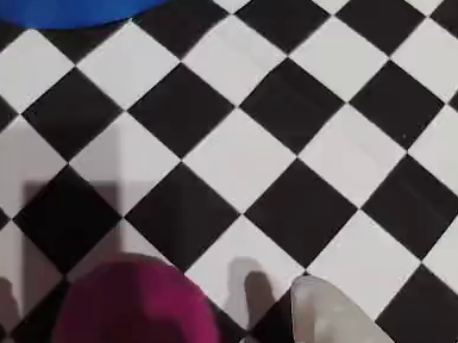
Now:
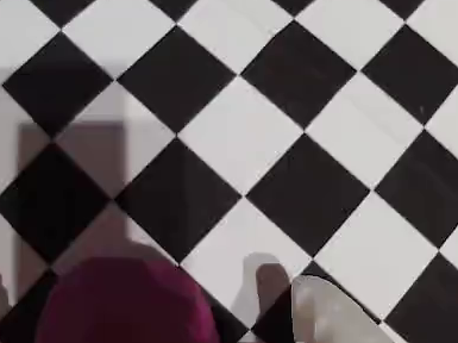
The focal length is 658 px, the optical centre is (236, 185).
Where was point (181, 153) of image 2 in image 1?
[185, 176]
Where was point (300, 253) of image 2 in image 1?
[294, 264]
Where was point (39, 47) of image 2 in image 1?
[56, 80]
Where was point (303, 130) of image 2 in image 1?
[296, 155]
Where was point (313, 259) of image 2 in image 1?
[306, 270]
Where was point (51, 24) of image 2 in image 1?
[66, 60]
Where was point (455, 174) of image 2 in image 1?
[435, 193]
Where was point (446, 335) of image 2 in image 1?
[430, 338]
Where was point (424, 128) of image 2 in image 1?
[406, 152]
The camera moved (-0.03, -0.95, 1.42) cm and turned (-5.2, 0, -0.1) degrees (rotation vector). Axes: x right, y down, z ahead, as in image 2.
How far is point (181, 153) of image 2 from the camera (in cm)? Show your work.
Match in image 1: (185, 176)
Lens distortion: small
Corrected for the turn = (185, 176) rotated by (5.2, 0, 0.1) degrees = (185, 116)
Disparity in y = 116 - 153 = -37 px
Pixels from centre = 116 - 185 = -69 px
Depth = (focal length × move down - pixels from centre × move ahead) / disparity = (658 × (-0.95) - (-69) × 1.42) / (-37) = (-625.1 - (-97.98)) / (-37) = -527.12 / (-37) = 14.2 cm
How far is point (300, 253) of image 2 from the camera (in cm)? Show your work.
Match in image 1: (294, 264)
Lens distortion: small
Corrected for the turn = (294, 264) rotated by (5.2, 0, 0.1) degrees = (294, 204)
Disparity in y = 204 - 253 = -49 px
Pixels from centre = 204 - 185 = 19 px
Depth = (focal length × move down - pixels from centre × move ahead) / disparity = (658 × (-0.95) - 19 × 1.42) / (-49) = (-625.1 - 26.98) / (-49) = -652.08 / (-49) = 13.3 cm
